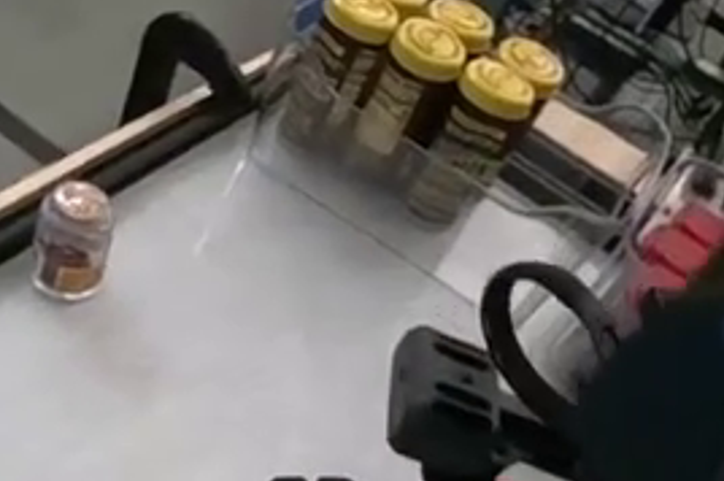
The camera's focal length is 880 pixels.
| the yellow-lidded seasoning jar at (493, 93) length estimate (inches) | 4.4 |
| the yellow-lidded seasoning jar at (493, 93) measured width (inches) | 1.9 |
| the yellow lid at (360, 12) distance from the yellow-lidded seasoning jar at (493, 93) (inches) | 4.0 |
